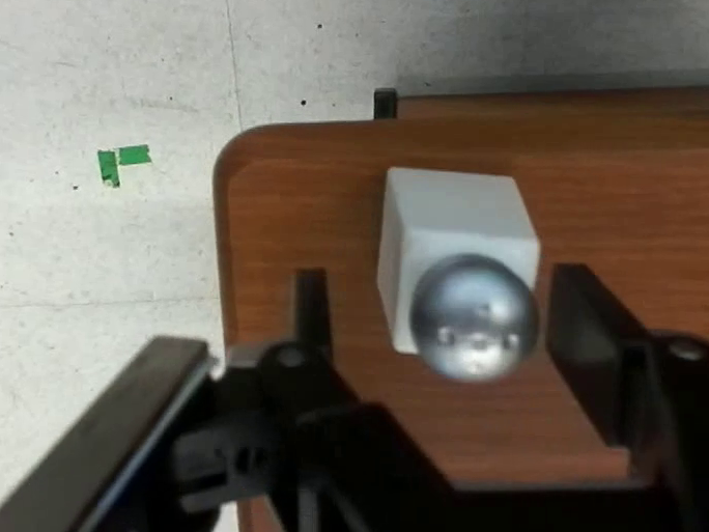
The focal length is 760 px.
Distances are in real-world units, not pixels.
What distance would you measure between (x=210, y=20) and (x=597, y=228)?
0.816 metres

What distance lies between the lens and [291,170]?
220mm

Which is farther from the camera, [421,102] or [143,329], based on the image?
[143,329]

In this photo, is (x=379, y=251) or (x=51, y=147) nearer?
(x=379, y=251)

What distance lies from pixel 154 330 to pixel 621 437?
103.5cm

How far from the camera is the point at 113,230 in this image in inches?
40.81

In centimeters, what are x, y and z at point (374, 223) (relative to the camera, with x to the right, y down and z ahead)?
(0.6, -1.3, 22.3)

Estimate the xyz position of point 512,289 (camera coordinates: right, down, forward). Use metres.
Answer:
(0.032, 0.005, 0.157)

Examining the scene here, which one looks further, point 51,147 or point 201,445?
point 51,147

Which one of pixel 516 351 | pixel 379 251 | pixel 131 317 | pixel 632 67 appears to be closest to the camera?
pixel 516 351

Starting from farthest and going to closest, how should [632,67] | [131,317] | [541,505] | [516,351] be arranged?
1. [131,317]
2. [632,67]
3. [516,351]
4. [541,505]

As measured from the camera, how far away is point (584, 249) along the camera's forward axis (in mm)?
221

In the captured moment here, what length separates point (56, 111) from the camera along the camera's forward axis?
0.990 m

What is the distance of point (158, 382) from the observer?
0.374 ft

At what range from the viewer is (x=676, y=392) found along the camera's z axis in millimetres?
115

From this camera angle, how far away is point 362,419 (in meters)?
0.108

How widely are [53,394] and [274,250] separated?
1.019 metres

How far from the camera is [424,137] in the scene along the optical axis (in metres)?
0.218

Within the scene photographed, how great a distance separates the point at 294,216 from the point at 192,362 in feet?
0.361

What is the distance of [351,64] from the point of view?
3.088 ft

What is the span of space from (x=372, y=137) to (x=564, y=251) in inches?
2.52

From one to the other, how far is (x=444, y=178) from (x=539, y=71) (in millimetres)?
787

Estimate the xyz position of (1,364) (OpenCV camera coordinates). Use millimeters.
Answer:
(-531, 148, 1124)
